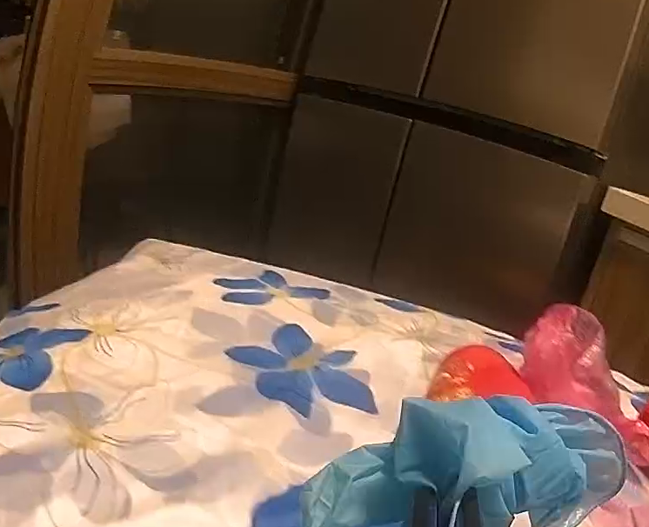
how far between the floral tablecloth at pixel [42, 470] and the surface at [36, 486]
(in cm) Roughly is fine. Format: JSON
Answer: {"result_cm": 1}
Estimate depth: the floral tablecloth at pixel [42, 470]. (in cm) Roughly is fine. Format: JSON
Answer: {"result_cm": 20}
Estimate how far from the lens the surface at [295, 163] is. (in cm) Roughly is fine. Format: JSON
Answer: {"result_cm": 124}
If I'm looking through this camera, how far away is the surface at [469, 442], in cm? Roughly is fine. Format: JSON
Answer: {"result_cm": 11}
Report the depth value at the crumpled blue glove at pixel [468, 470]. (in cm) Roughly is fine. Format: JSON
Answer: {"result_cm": 11}
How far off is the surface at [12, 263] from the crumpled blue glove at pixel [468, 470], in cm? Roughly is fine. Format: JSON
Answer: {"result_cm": 109}
